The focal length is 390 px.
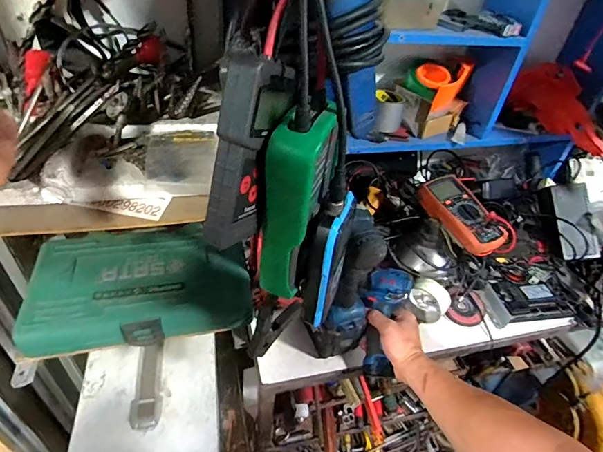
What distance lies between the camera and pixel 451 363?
0.948 metres

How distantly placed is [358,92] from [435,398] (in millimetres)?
440

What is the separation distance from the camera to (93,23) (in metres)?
0.480

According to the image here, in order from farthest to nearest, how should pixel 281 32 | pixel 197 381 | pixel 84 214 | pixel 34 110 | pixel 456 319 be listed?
pixel 456 319 > pixel 197 381 > pixel 34 110 > pixel 84 214 > pixel 281 32

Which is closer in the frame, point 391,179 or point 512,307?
point 512,307

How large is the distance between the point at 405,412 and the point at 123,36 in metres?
1.032

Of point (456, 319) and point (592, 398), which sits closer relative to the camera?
point (456, 319)

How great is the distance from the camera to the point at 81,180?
1.189 ft

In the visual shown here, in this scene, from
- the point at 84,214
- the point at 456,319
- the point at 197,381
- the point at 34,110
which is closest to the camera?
the point at 84,214

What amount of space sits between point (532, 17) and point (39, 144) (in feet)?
2.743

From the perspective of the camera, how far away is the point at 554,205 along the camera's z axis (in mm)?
873

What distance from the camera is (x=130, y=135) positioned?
0.420m

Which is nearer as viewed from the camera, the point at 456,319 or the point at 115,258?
the point at 115,258

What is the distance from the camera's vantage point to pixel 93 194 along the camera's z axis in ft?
1.209

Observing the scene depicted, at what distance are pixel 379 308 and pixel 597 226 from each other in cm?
55.9

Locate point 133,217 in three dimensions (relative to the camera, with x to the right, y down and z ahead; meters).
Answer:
(-0.159, -0.008, 0.371)

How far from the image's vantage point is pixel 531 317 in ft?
2.552

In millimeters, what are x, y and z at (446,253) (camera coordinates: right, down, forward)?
(297, 56, 805)

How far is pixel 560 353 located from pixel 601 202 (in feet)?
1.255

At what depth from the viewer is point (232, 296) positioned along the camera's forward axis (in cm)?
54.8

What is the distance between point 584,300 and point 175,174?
0.891 metres

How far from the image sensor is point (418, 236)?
0.790 metres

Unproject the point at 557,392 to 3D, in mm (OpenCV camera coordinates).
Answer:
(737, 482, 1133)
